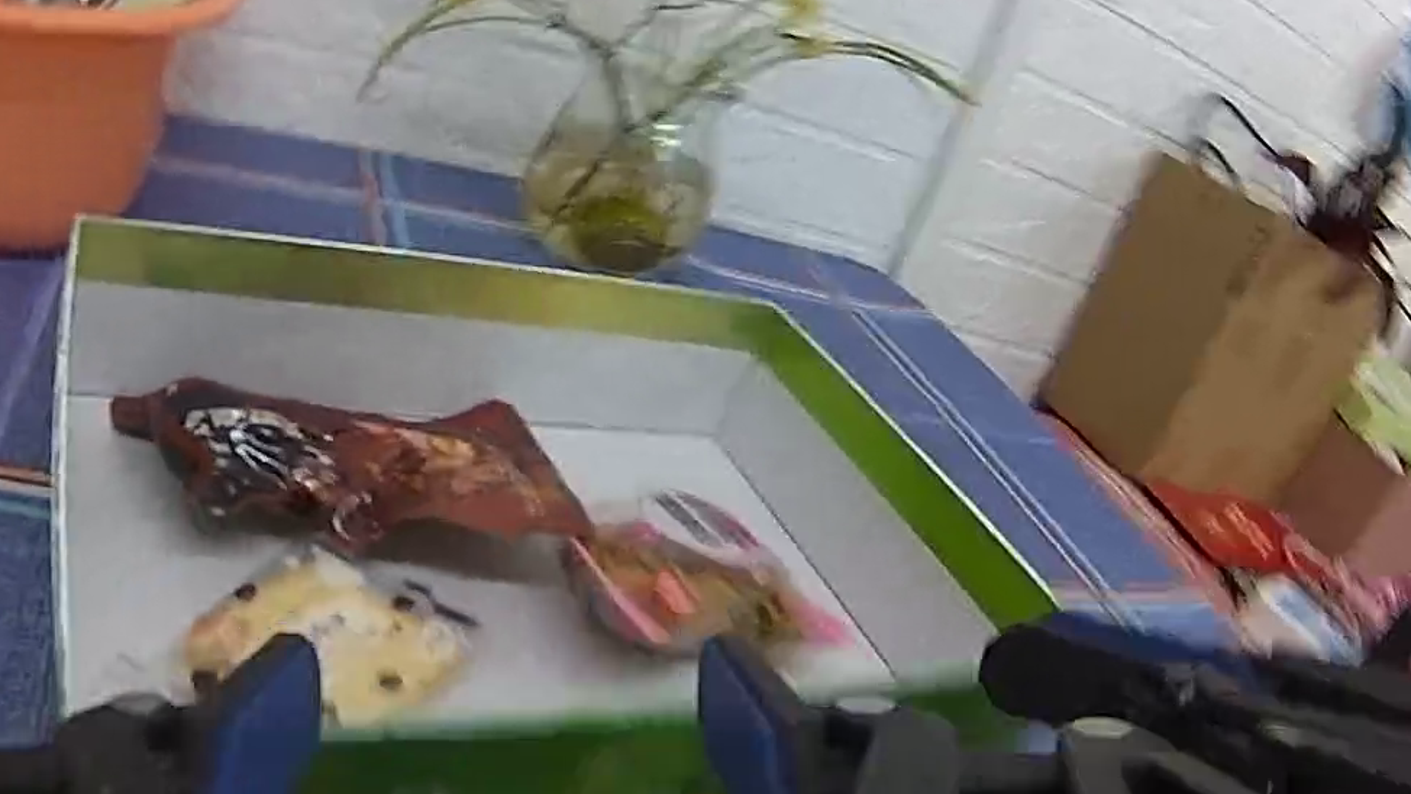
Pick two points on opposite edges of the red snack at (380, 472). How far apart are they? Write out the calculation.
Real size ~ 13.0 cm
Edge pixels: (166, 457), (565, 486)
Apparent size = sqrt((565 - 166)**2 + (486 - 457)**2) = 400 px
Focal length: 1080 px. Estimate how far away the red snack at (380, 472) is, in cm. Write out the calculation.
Distance from the camera = focal length * real size / apparent size = 1080 * 13.0 / 400 = 35.1 cm
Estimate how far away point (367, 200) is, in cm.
60.5
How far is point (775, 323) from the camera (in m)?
0.442
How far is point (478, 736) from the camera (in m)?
0.201
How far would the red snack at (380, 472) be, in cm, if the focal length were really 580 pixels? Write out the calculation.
Distance from the camera = focal length * real size / apparent size = 580 * 13.0 / 400 = 18.9 cm
